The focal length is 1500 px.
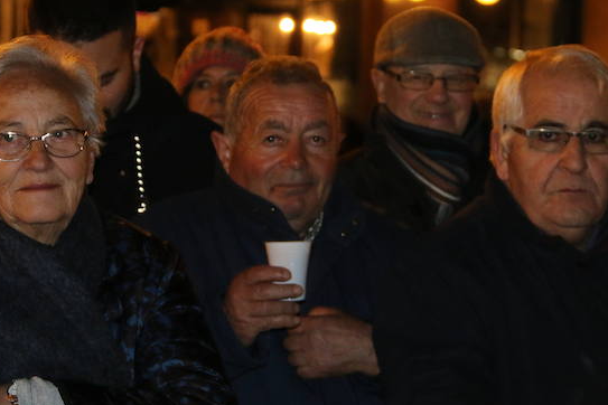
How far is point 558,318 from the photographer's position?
146 inches

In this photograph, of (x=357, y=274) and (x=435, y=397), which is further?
(x=357, y=274)

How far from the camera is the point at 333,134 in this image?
4578 mm

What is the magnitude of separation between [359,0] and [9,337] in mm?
16892

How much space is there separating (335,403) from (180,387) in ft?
3.11

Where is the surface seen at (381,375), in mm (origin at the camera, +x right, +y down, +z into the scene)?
(206, 460, 4003)

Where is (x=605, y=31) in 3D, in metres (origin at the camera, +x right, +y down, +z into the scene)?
(3.92, -2.22, 19.48)

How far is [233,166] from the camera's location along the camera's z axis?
4.61m

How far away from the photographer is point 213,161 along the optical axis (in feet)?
17.5

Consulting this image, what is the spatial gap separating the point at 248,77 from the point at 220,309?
2.48 feet

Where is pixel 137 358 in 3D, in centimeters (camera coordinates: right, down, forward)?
(-39, 37, 353)

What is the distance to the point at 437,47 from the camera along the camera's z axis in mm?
6111

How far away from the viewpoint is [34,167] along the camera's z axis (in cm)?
354

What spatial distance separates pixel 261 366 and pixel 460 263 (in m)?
0.83

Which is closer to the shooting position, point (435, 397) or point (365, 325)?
point (435, 397)

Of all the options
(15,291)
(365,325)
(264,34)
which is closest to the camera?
(15,291)

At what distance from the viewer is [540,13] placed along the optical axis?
2363 centimetres

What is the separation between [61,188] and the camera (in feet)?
11.7

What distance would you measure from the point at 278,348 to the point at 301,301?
6.1 inches

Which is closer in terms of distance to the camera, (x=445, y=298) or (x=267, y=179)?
(x=445, y=298)

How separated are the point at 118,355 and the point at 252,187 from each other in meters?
1.14

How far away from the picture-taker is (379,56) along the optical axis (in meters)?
6.25

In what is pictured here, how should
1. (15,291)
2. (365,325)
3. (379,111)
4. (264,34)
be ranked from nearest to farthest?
(15,291)
(365,325)
(379,111)
(264,34)
